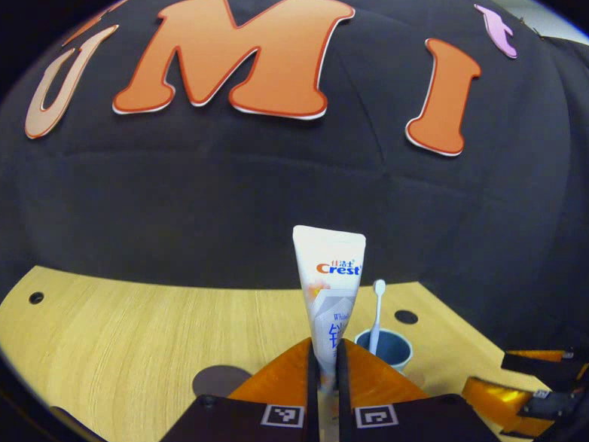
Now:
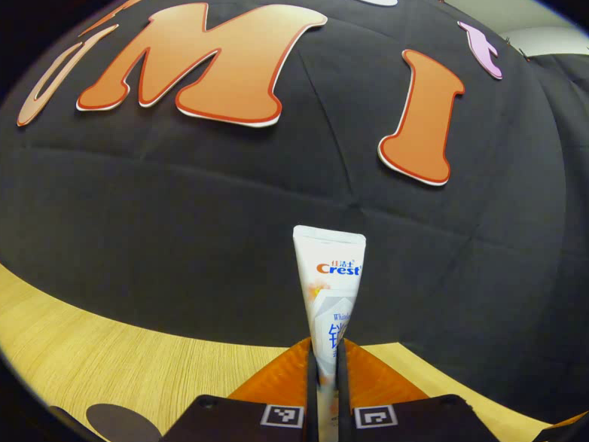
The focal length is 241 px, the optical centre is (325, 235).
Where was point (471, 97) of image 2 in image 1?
[487, 78]
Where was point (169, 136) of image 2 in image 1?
[229, 131]
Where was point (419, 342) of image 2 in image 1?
[435, 282]
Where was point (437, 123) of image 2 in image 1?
[455, 104]
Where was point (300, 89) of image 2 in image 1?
[337, 81]
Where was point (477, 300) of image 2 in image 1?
[484, 250]
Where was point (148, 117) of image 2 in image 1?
[203, 115]
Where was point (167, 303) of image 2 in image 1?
[240, 262]
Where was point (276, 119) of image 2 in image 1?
[323, 112]
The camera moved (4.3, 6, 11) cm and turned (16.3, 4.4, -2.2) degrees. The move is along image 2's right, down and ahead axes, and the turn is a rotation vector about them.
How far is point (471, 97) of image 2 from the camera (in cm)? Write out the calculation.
In image 1: (487, 78)
Lens distortion: too large to triangulate
Estimated depth ≈ 41.0 cm
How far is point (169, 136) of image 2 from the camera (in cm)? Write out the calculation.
In image 1: (229, 131)
Lens distortion: too large to triangulate
Estimated depth ≈ 26.8 cm
